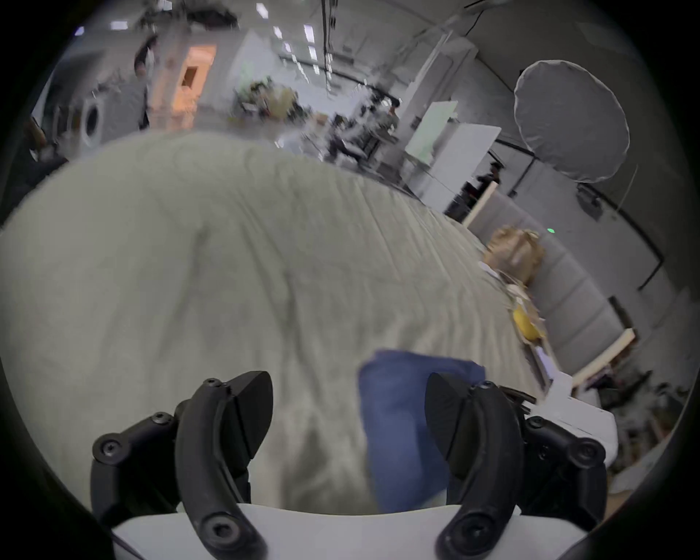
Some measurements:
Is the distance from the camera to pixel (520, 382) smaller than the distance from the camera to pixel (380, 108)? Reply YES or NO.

YES

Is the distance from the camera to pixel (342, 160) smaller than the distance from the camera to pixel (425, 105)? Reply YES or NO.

YES

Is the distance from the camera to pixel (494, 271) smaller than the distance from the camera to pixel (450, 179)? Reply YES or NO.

YES

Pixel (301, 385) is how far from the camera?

about 0.17 meters

